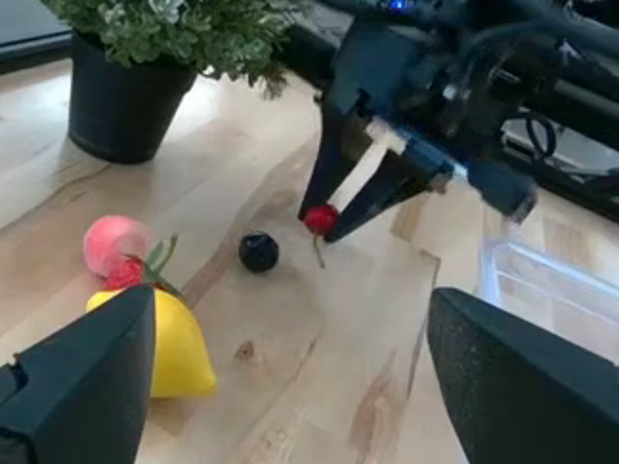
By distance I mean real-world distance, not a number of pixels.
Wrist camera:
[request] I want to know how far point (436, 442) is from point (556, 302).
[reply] 20.5 centimeters.
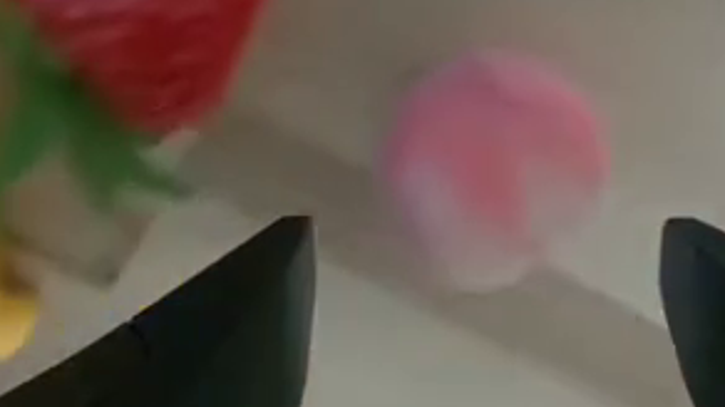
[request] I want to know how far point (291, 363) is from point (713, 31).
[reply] 8.5 centimeters.
